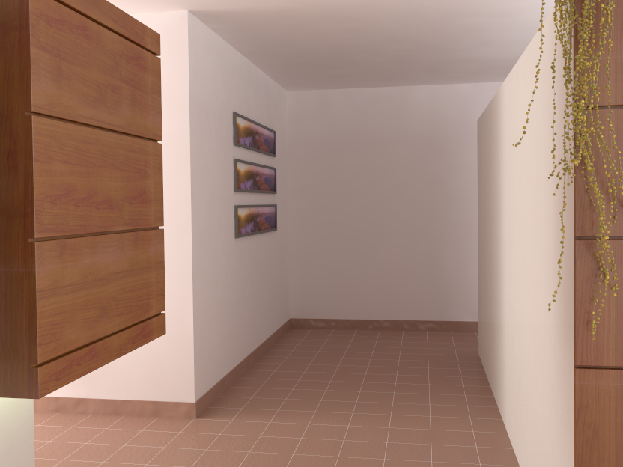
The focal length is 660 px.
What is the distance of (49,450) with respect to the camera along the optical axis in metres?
3.59

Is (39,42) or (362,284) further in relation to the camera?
(362,284)

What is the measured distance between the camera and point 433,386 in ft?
15.6

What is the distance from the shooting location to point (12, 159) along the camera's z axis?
178 centimetres

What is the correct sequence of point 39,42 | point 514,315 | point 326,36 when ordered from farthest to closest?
point 326,36 → point 514,315 → point 39,42

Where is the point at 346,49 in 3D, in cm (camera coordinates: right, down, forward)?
(27, -142, 507)

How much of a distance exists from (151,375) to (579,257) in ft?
9.47

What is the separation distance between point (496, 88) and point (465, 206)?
1.21 meters

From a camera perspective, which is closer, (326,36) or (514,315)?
(514,315)

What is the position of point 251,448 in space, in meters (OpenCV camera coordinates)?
(-0.32, 1.16, 3.60)

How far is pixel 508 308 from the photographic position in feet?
12.1

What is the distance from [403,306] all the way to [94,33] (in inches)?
206

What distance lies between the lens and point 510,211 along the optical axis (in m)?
3.57

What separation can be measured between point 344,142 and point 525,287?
13.2 ft

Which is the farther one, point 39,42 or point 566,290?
point 566,290

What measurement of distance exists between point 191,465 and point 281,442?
54cm

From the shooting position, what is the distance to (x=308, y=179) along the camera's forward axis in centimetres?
696

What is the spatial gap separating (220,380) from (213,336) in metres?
0.36

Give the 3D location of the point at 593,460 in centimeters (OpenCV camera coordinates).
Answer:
(87, 70, 208)

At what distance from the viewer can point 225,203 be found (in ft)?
15.6

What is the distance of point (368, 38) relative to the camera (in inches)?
187

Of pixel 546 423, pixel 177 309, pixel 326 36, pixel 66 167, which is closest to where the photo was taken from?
pixel 66 167

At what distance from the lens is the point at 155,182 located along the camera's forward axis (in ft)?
8.45
